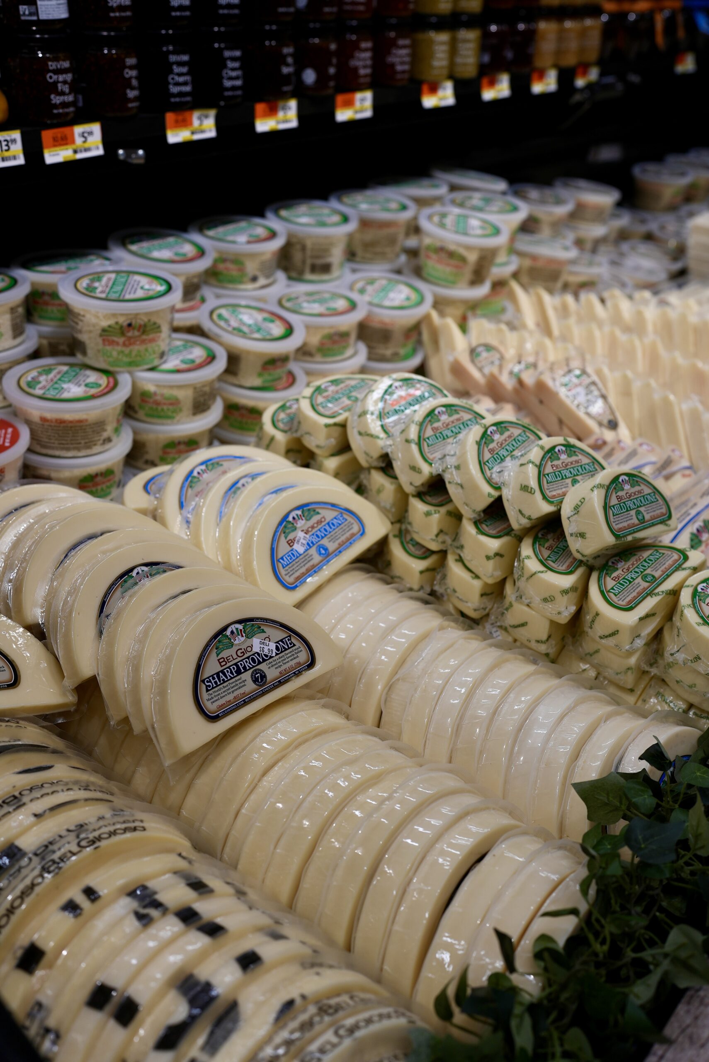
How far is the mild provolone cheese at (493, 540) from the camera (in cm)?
92.6
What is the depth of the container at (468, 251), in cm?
135.3
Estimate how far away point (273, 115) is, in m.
1.19
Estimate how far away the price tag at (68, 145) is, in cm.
99.5
